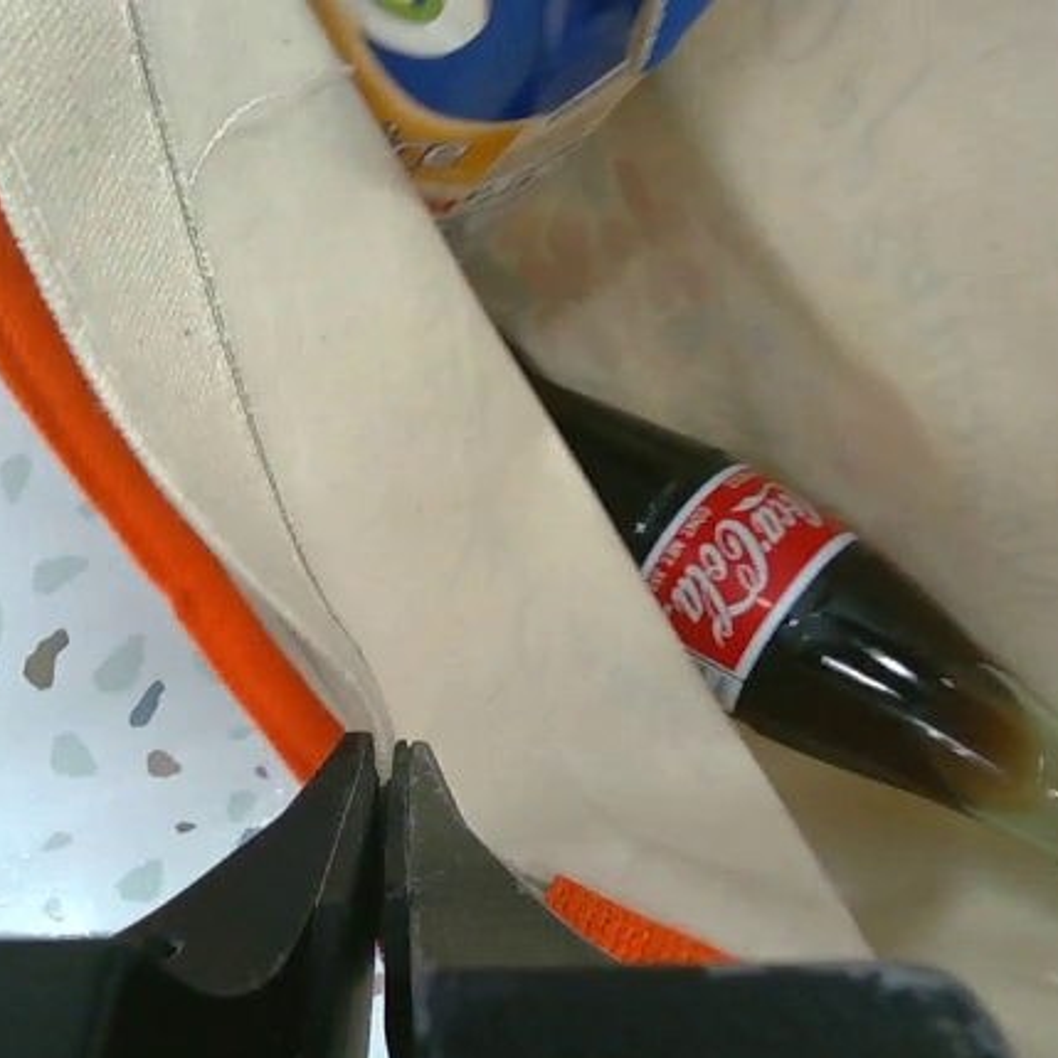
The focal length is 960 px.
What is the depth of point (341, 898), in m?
0.086
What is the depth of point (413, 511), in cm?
15.5
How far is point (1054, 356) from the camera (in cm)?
17.7
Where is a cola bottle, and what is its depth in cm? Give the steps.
Position in the image: (822, 647)
Edges: (794, 749), (919, 587)
Size in the image = sqrt((919 - 794)^2 + (749 - 587)^2) = 205 px
Real size: about 4.9 cm
Depth = focal length * real size / size in the image = 960 * 4.9 / 205 = 22.9 cm
